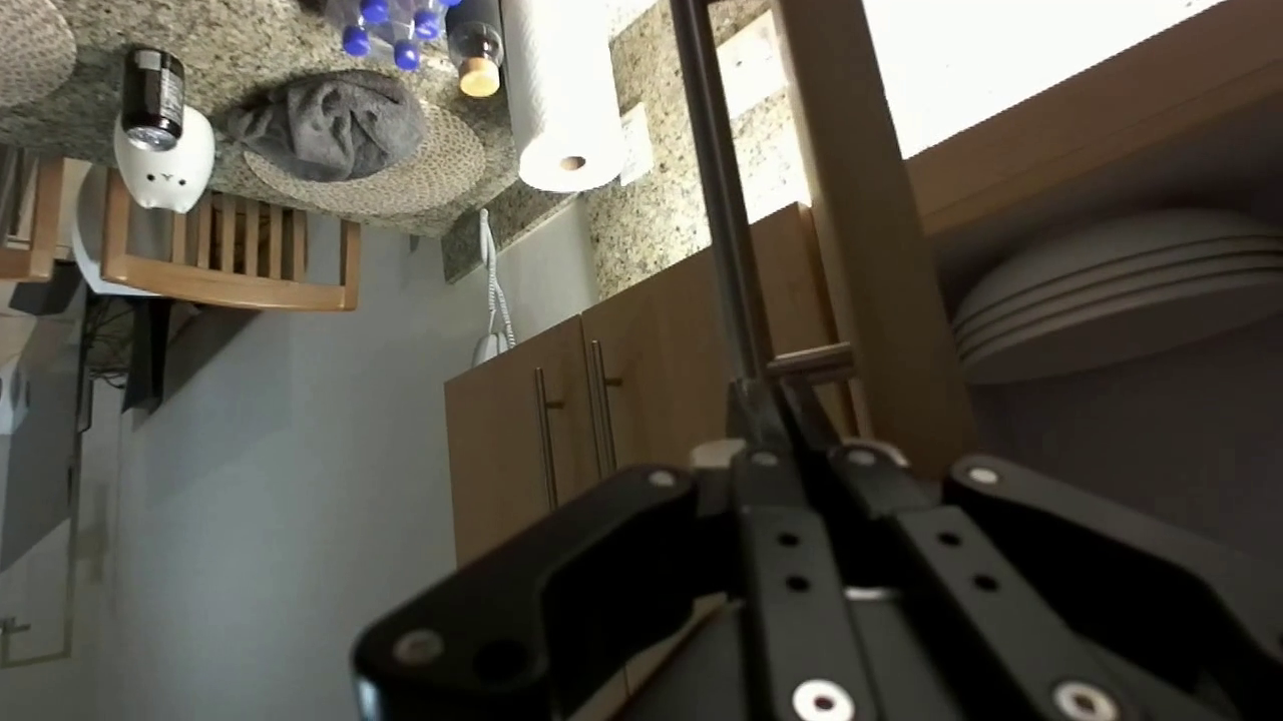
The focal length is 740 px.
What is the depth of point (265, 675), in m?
2.062
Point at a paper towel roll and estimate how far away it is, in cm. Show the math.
Location: (563, 103)
Edges: (508, 100), (614, 85)
Span in pixels = √((614 − 508)² + (100 − 85)²) = 107 px
Real span ≈ 14.9 cm
Distance = focal length × real span / span in pixels = 740 × 14.9 / 107 = 103.0 cm
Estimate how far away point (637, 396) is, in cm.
68.5
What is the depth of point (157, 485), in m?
2.962
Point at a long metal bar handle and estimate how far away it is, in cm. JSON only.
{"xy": [545, 404], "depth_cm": 75.2}
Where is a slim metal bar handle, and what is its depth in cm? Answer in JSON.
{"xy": [603, 384], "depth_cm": 69.3}
